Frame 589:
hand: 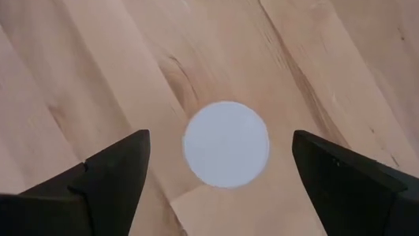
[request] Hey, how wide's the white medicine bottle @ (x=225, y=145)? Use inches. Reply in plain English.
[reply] Around 1.8 inches, I'd say.
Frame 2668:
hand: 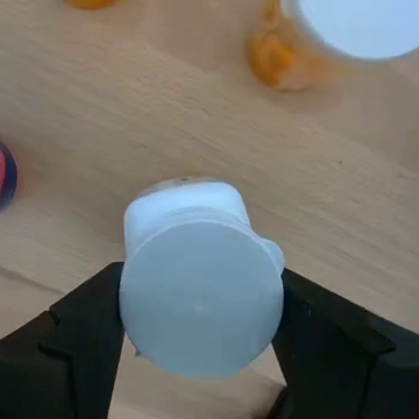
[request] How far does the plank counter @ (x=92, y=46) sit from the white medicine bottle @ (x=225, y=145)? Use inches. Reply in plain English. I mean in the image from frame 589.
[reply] That's roughly 5.3 inches.
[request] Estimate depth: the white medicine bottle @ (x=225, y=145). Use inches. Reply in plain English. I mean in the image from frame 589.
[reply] Maybe 5.2 inches.
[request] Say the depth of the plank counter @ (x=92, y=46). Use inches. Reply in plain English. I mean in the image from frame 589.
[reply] About 7.8 inches from the camera.
